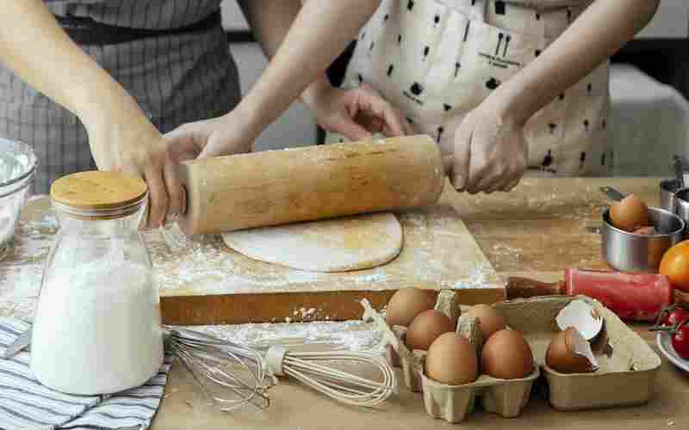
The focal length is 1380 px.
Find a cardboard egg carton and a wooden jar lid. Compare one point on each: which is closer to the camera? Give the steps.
Cardboard egg carton: at (539, 330), depth ≈ 133.1 cm
Wooden jar lid: at (98, 190), depth ≈ 120.7 cm
Comparison: 120.7 < 133.1
Answer: wooden jar lid
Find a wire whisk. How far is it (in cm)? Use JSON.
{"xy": [334, 377], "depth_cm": 125.8}
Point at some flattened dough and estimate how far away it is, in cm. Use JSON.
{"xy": [324, 242], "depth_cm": 151.6}
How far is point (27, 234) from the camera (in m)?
1.556
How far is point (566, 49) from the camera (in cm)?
169.6
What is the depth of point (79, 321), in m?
1.196
